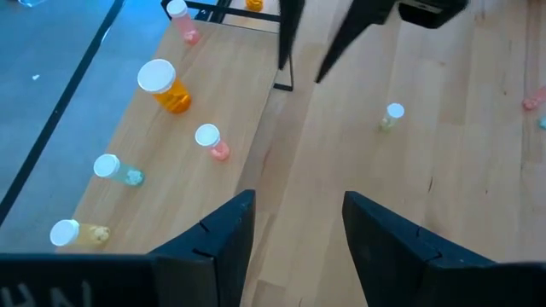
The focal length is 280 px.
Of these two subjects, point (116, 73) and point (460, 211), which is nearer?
point (460, 211)

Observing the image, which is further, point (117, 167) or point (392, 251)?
point (117, 167)

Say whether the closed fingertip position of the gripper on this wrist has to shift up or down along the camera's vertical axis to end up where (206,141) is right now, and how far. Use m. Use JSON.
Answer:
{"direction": "up", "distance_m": 0.036}

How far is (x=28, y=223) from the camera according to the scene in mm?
1283

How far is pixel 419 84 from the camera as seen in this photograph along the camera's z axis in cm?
54.1

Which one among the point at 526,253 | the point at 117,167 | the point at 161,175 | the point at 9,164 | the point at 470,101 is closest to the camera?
the point at 117,167

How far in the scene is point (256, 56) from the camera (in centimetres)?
41.5

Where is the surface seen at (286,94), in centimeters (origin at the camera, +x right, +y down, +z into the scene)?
(2.2, -12.5, 56.0)

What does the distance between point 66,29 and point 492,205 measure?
7.222 ft

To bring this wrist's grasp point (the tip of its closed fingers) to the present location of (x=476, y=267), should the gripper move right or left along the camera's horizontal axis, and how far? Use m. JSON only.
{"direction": "right", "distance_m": 0.023}

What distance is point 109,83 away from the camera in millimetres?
1504

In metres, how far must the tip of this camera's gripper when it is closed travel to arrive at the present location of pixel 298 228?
0.376

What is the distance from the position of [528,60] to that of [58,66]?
205.9cm

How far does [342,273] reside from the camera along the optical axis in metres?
0.440

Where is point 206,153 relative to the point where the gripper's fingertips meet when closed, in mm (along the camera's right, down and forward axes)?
(-104, -22, 267)

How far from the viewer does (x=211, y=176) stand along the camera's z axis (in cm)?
36.4

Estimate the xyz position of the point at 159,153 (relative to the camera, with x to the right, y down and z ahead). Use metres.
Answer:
(-0.159, -0.003, 0.380)

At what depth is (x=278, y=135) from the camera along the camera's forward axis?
1.746 feet

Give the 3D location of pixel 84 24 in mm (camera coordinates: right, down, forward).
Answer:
(-1165, -803, 1663)

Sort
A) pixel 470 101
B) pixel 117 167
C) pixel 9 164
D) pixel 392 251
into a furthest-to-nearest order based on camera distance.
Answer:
pixel 9 164 > pixel 470 101 > pixel 117 167 > pixel 392 251

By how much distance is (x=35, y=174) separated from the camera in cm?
136.4

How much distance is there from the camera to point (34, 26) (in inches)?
66.56

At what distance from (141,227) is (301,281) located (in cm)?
25.6

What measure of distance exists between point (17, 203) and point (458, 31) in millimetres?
1859

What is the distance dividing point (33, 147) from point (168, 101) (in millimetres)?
1525

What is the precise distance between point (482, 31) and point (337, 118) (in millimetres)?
364

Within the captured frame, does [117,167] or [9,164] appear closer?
[117,167]
